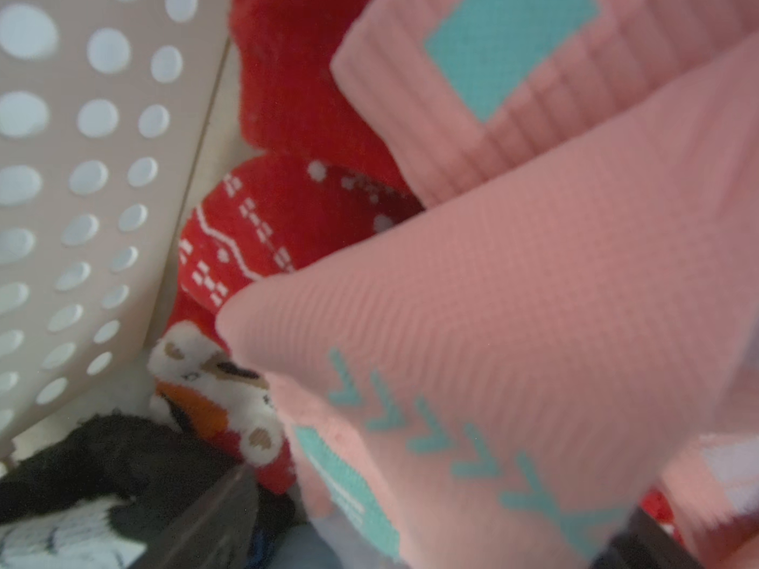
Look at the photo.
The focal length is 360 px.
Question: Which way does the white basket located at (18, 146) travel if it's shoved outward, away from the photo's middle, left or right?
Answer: left

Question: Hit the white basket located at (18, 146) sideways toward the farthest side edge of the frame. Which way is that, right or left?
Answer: right

